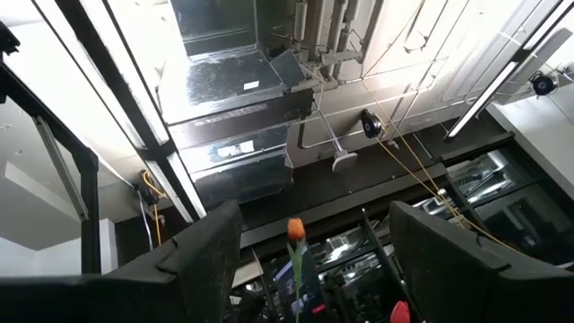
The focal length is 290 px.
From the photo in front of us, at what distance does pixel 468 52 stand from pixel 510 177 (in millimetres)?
2568

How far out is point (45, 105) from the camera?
0.73 meters

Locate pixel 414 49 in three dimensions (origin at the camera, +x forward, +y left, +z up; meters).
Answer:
(2.952, -1.245, 1.133)

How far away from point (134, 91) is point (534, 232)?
5403 mm

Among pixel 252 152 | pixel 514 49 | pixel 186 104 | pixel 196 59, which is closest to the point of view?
pixel 196 59

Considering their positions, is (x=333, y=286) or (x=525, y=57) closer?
(x=525, y=57)

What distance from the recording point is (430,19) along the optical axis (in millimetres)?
2685

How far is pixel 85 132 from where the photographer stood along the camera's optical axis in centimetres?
228.5

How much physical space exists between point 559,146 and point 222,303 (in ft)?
19.62

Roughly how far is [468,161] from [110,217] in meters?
5.33

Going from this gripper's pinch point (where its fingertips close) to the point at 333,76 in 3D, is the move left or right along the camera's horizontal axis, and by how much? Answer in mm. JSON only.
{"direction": "right", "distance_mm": 362}

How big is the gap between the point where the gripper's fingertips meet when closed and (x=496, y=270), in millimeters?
59

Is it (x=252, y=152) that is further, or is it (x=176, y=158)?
(x=252, y=152)

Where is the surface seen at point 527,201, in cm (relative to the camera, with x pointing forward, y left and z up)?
(451.5, -368.2, -63.4)

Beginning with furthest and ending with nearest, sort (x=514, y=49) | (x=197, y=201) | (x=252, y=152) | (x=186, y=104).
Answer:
1. (x=514, y=49)
2. (x=252, y=152)
3. (x=197, y=201)
4. (x=186, y=104)

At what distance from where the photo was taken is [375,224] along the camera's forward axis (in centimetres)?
378.1

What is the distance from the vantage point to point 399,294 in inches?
136.98

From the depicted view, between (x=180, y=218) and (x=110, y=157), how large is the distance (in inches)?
47.76

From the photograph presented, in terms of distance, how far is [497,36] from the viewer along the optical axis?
3.29 m

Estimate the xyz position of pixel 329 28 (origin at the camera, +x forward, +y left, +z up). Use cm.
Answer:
(223.6, -28.5, 102.3)

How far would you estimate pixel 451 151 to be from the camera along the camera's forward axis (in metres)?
4.57

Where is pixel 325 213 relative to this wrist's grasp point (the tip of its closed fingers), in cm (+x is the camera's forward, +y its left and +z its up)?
(349.5, -39.1, -62.5)

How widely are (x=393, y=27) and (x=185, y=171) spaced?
215.2 centimetres

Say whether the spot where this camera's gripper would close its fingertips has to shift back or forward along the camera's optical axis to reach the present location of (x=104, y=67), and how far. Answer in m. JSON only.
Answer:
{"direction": "forward", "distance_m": 1.042}

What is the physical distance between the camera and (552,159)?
438.4 centimetres

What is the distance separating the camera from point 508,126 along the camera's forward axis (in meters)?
4.87

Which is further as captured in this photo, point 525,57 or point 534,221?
point 534,221
